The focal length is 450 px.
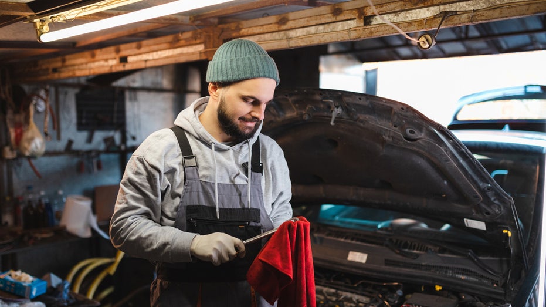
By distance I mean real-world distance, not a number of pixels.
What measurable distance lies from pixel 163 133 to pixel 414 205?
5.46 feet

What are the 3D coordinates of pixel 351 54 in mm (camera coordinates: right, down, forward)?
(1601, -2022, 9328)

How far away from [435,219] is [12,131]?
4.96 m

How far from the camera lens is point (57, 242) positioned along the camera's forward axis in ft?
15.5

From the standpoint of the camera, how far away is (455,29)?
6.95 metres

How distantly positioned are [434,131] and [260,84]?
1073mm

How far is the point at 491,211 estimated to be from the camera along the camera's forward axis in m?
2.50

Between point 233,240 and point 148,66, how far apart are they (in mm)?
2405

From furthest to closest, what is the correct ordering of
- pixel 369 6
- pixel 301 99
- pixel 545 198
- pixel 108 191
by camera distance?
pixel 108 191 > pixel 301 99 > pixel 369 6 > pixel 545 198

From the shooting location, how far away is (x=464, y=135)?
3.32 meters

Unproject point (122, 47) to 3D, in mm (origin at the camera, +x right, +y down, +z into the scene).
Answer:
(-1263, -889, 3809)

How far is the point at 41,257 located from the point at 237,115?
413cm

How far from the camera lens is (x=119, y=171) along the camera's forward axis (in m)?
6.91

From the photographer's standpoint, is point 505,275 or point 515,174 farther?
point 515,174

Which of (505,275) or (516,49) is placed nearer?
(505,275)

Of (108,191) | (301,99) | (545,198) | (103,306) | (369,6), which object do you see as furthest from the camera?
(108,191)

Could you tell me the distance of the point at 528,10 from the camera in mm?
1687

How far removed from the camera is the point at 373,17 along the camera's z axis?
2184 mm

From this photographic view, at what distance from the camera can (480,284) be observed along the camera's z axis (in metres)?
2.52

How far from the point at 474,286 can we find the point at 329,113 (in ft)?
4.09

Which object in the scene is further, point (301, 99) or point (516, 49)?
point (516, 49)

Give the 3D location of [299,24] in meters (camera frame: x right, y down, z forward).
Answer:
(0.15, -0.70, 2.48)

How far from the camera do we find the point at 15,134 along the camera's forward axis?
5.45 m
